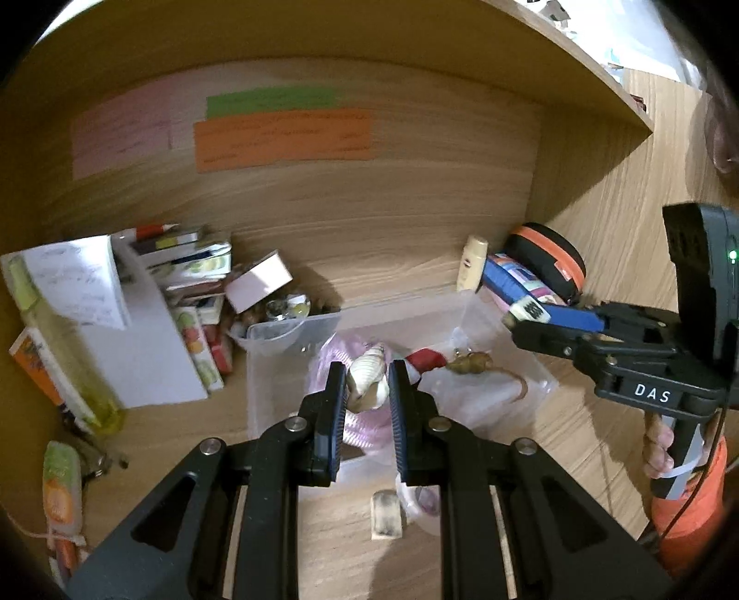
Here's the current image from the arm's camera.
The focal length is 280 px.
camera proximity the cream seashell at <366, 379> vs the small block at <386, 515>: the cream seashell
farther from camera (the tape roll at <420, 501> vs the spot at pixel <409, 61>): the spot at pixel <409, 61>
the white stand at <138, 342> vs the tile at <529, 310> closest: the tile
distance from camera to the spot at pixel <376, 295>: 438 millimetres
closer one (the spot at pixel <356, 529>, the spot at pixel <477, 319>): the spot at pixel <356, 529>
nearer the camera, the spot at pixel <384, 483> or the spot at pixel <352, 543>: the spot at pixel <352, 543>
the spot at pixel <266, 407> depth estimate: 230 millimetres
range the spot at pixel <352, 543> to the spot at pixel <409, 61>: 481 millimetres
